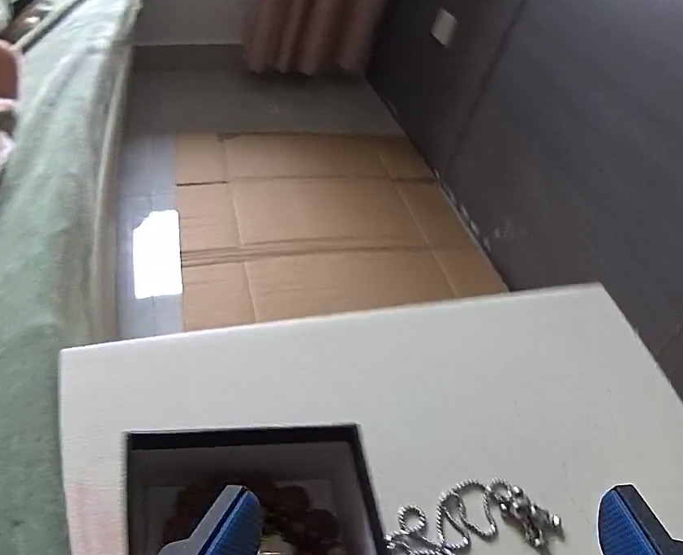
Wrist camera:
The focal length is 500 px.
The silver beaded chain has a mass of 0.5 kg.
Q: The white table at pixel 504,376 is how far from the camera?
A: 31.5 cm
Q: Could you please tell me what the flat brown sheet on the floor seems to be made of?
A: Cardboard
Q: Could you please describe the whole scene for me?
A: The view looks across a white surface holding an open box with dark beads inside and a silver beaded chain next to it. Beyond it, a flattened piece of cardboard lies on a grey tiled floor, between something covered in green fabric on the left and a dark panel on the right. A pinkish curtain hangs at the far end, and two blue gripper tips show at the bottom of the photo.
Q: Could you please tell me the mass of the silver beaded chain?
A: The silver beaded chain has a mass of 0.5 kg.
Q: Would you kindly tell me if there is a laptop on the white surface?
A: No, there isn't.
